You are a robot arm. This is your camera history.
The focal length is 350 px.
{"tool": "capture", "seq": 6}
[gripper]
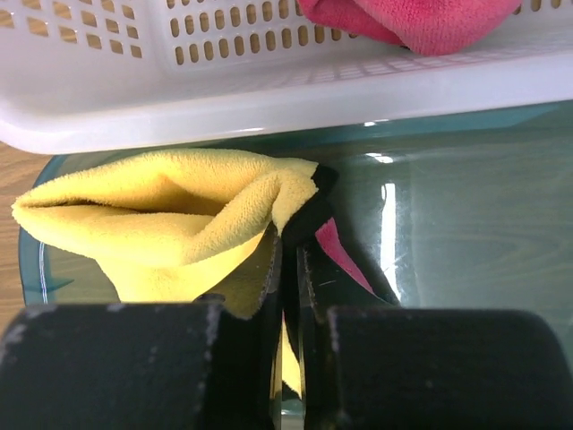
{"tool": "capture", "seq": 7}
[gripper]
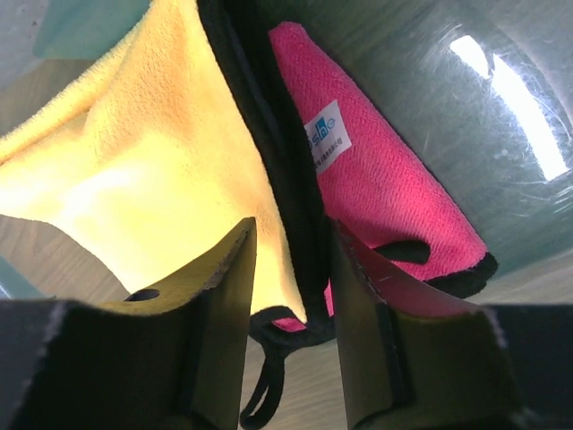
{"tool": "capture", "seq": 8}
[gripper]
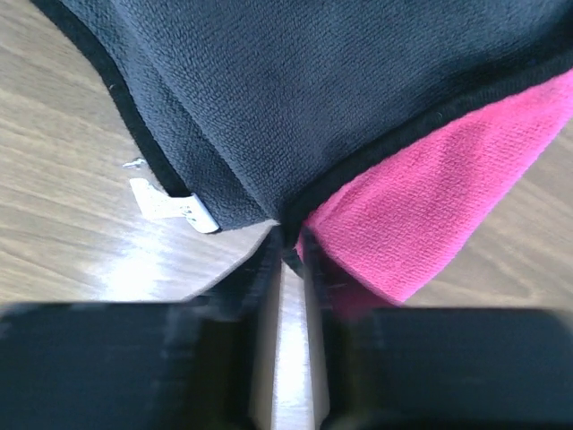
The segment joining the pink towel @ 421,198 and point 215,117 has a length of 10.4 cm.
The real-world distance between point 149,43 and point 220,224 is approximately 8.1 cm.
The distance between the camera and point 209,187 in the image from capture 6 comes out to 14.7 cm.
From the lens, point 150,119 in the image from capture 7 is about 14.7 cm away.
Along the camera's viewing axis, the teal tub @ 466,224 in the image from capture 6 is 20.3 cm out.
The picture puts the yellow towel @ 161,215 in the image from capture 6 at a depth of 14.3 cm.
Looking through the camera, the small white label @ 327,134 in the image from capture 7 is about 15.5 cm away.
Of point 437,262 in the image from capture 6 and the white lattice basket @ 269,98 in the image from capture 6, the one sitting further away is point 437,262 in the image from capture 6.
